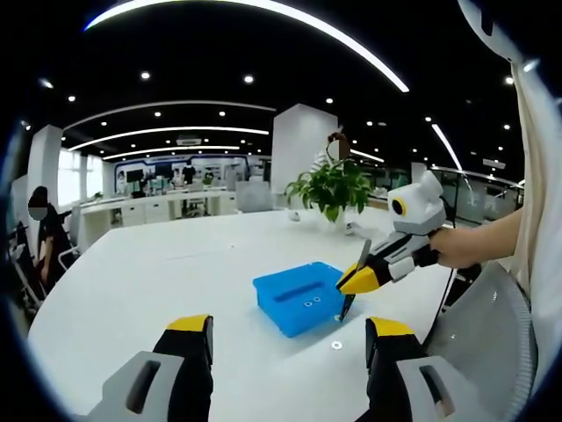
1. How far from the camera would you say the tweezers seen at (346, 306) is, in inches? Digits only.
9.1
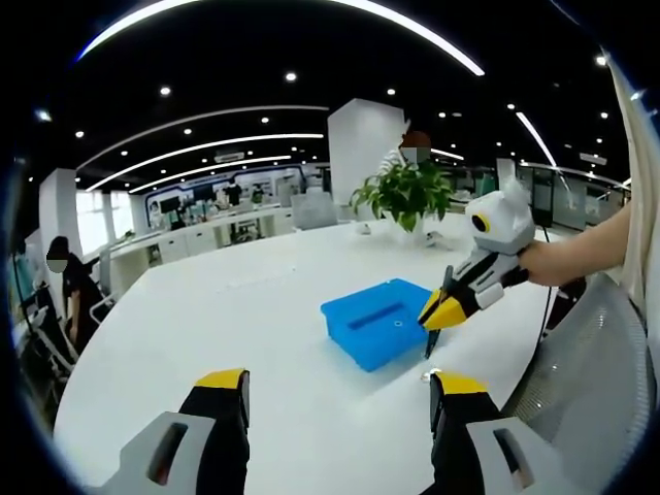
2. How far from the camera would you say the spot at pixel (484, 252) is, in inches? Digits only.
9.3
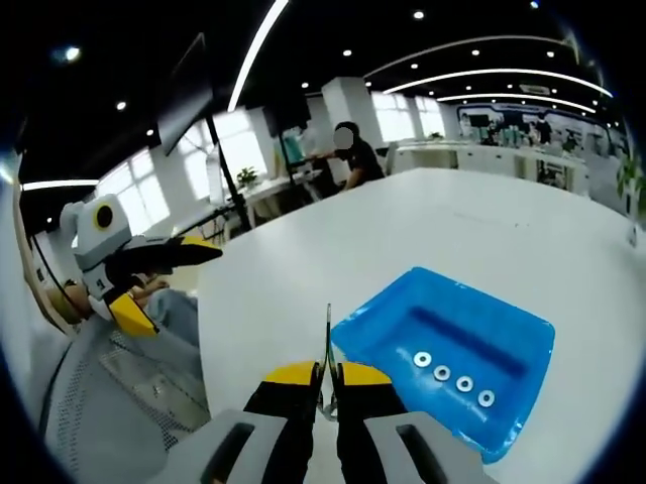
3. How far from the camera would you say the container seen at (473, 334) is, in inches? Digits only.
6.5
